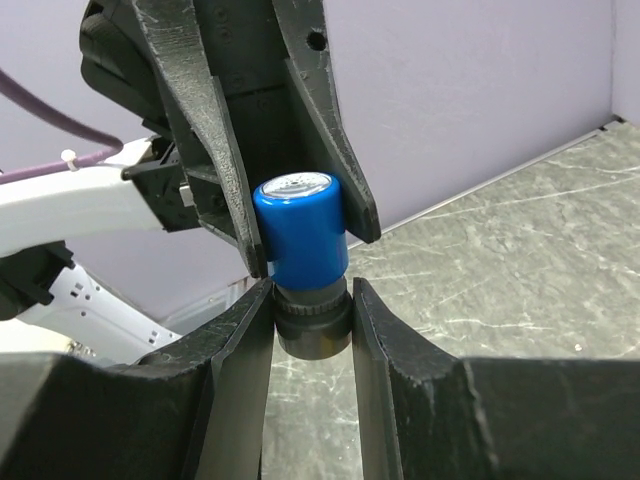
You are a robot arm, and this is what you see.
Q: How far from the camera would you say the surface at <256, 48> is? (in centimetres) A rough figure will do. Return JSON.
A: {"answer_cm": 16}
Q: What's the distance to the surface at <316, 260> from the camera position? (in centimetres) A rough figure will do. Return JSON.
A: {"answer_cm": 12}
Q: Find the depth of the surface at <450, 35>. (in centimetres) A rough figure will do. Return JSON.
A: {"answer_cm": 58}
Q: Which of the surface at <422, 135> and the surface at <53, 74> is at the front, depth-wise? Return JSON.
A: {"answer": "surface at <53, 74>"}
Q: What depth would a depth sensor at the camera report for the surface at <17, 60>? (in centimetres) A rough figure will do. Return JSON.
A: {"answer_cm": 51}
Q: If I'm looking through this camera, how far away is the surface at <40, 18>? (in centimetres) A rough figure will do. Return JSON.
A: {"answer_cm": 49}
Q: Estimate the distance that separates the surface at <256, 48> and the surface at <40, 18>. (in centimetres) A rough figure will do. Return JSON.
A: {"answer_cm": 51}
